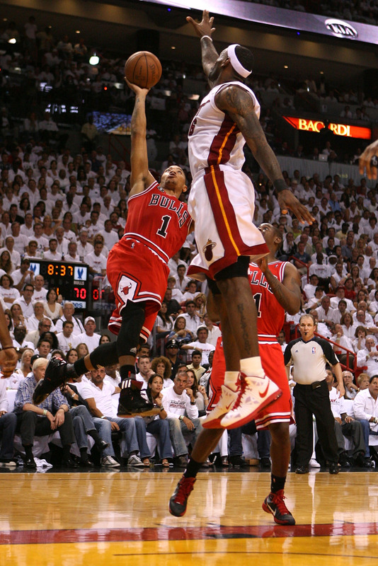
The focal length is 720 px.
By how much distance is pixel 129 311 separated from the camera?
5.48m

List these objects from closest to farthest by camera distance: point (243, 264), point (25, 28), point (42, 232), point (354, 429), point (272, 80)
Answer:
point (243, 264), point (354, 429), point (42, 232), point (25, 28), point (272, 80)

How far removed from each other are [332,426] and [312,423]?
285mm

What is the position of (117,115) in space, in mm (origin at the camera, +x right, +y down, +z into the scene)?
(-2071, -4825, 20891)

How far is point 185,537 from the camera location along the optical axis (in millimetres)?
3629

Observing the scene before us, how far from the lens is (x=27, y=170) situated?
16078 millimetres

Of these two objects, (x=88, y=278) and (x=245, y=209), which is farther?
(x=88, y=278)

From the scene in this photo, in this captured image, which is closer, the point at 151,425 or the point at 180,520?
the point at 180,520

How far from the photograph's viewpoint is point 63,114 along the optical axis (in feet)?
63.7

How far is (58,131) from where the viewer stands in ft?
62.3

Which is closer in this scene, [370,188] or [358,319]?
[358,319]

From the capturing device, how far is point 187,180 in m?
19.7

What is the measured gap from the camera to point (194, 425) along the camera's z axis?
995 centimetres

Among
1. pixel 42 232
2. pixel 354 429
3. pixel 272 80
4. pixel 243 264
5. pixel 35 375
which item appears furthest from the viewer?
pixel 272 80

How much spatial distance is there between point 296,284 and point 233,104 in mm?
1633

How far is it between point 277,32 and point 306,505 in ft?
74.3

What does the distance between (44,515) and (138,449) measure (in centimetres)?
510

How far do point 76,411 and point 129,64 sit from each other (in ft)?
16.2

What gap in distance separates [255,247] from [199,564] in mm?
1599

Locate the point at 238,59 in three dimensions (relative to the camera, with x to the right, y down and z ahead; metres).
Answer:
(0.28, -1.25, 4.06)

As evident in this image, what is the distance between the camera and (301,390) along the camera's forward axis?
31.6 ft

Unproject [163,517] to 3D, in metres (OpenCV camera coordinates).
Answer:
(-0.16, 1.42, 4.39)

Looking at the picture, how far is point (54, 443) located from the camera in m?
9.26
